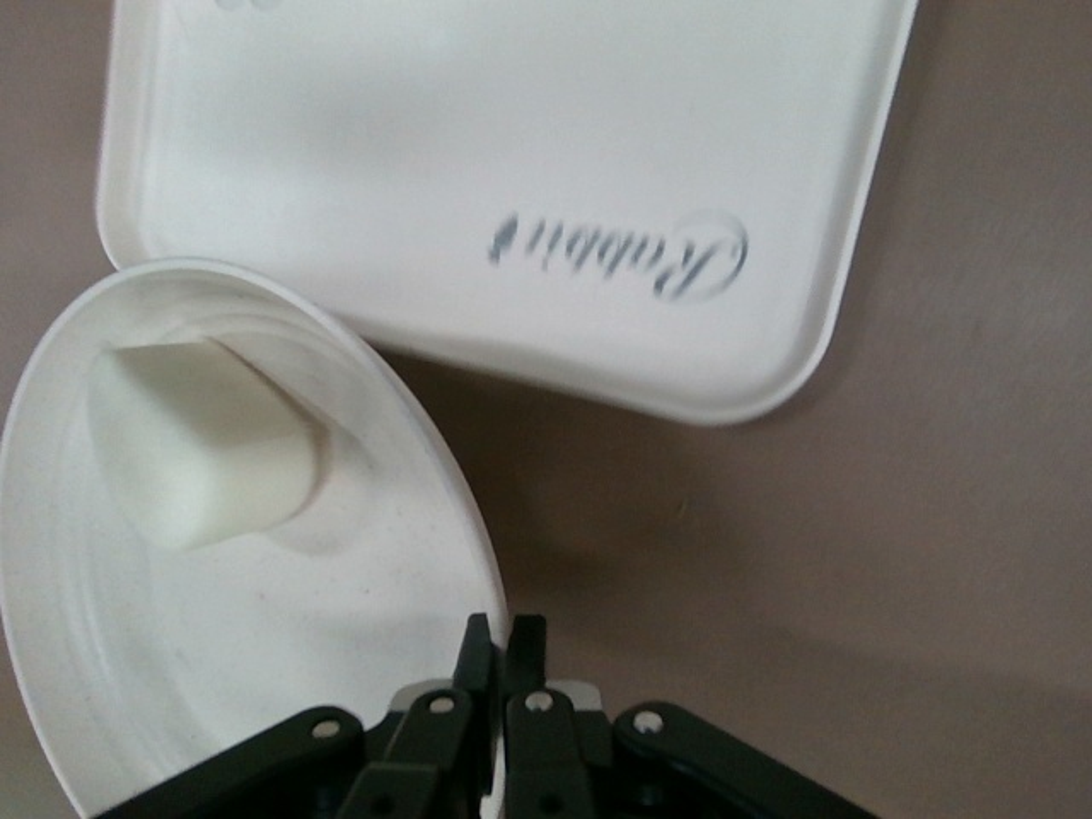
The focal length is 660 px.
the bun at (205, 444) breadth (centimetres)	5.9
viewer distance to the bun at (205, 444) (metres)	0.177
